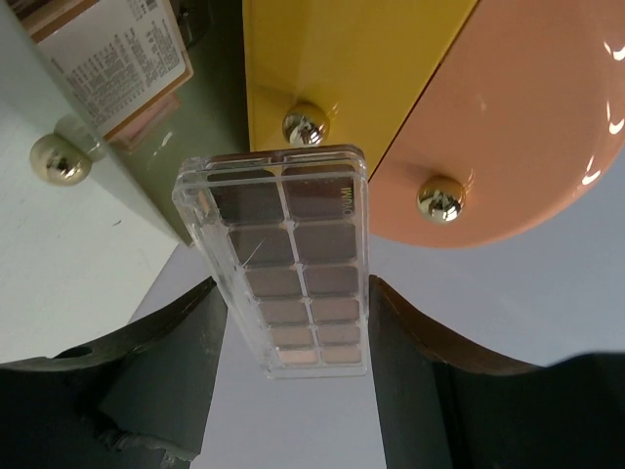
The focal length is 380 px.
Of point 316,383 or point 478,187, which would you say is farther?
point 316,383

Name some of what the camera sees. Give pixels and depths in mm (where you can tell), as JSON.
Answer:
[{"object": "clear palette", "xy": [288, 225]}, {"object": "gold knobs", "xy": [306, 125], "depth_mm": 181}]

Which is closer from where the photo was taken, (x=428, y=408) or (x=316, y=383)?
(x=428, y=408)

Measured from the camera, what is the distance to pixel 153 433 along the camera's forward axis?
0.258 feet

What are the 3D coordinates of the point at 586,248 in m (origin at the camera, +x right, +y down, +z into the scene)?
(0.366, 0.011, 0.506)

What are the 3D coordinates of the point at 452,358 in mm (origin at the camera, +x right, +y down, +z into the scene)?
(26, 22, 71)

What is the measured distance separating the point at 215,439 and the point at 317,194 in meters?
0.51

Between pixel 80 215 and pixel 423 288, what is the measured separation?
403 millimetres

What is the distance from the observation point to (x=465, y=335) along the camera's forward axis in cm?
50.6

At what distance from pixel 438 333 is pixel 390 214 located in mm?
162

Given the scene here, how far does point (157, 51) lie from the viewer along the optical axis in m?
0.18

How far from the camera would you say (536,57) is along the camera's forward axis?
0.12 meters

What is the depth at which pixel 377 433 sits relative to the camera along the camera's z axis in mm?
501

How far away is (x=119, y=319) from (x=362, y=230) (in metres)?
0.46

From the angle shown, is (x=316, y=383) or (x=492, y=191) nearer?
(x=492, y=191)

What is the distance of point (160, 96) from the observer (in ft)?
0.65

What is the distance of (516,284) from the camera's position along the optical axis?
0.51m

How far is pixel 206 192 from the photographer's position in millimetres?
105
